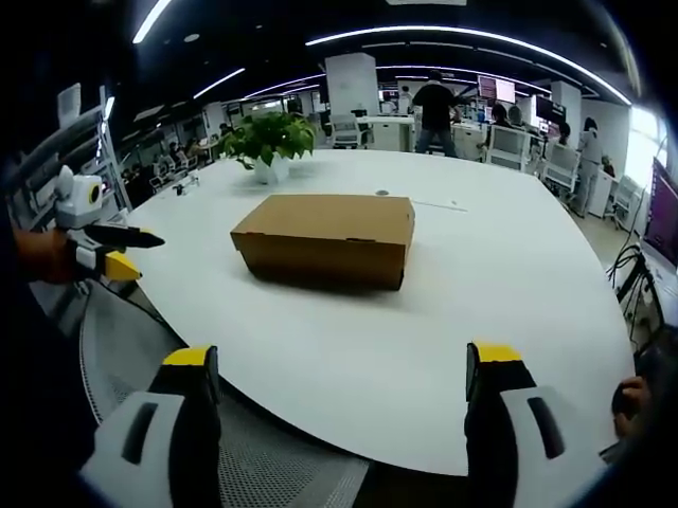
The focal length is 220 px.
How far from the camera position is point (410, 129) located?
9.787 ft

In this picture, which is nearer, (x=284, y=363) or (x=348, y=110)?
(x=284, y=363)

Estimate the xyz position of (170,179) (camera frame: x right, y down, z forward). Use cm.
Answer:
(-464.3, -195.1, 458.4)

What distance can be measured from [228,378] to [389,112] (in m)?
5.98

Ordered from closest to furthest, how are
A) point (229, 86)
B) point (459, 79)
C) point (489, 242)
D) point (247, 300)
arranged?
point (247, 300) → point (489, 242) → point (459, 79) → point (229, 86)

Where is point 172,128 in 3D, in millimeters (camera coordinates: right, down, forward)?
(-4890, -3566, 4400)

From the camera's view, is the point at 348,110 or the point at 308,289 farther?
the point at 348,110

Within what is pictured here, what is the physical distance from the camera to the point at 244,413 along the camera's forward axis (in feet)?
0.67

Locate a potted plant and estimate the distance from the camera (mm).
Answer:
(270,142), 707 mm

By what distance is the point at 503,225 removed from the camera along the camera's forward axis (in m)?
0.45

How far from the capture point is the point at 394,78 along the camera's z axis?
15.358 ft

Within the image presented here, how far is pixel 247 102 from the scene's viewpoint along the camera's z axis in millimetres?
5135

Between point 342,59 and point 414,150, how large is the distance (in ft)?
12.06

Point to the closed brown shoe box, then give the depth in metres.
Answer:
[325,238], 0.315 metres

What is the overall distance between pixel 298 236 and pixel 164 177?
664.4 cm

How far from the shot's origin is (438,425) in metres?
0.17

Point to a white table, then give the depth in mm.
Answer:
(509,275), 328 mm

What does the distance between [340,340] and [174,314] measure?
1.070 feet

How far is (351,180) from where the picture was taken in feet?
2.50

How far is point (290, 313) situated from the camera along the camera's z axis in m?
0.33
